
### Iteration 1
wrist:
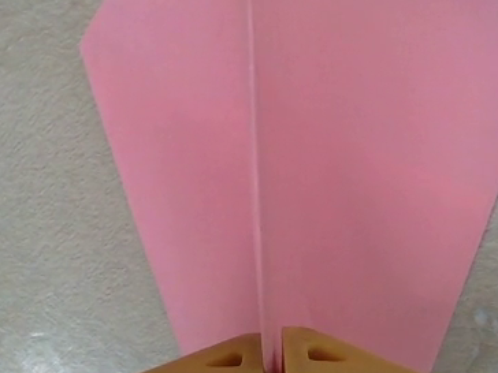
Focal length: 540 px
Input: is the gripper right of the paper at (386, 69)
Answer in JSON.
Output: {"result": false}

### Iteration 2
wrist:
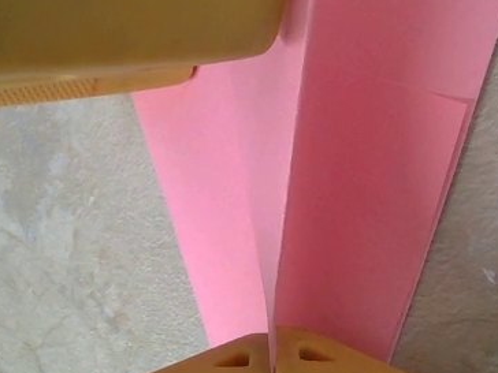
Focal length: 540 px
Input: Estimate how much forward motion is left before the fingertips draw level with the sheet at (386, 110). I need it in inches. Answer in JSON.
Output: {"result_in": 0.4}

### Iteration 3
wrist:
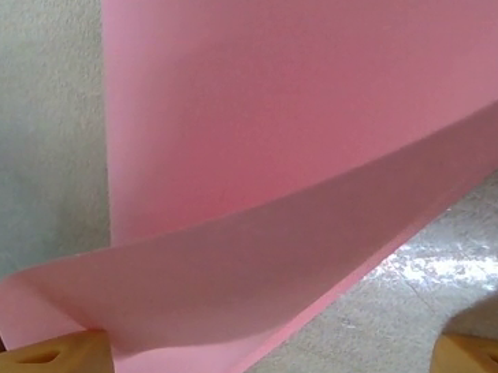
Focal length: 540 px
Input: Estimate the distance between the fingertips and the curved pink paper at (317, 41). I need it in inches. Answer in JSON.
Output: {"result_in": 2.1}
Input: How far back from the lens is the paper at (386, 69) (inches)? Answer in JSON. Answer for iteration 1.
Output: {"result_in": 4.4}
